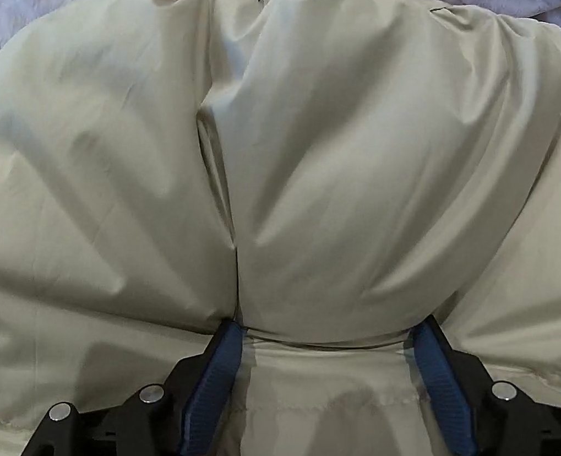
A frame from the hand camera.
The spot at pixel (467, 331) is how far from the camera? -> Roughly 10.2 cm
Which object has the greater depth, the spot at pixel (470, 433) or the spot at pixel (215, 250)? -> The spot at pixel (215, 250)
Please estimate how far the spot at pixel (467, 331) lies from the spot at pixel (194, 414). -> Roughly 9.2 cm
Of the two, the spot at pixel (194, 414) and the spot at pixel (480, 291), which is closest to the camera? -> The spot at pixel (194, 414)
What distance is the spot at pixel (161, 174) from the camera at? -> Roughly 9.4 cm
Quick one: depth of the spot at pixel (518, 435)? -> Roughly 4.9 cm
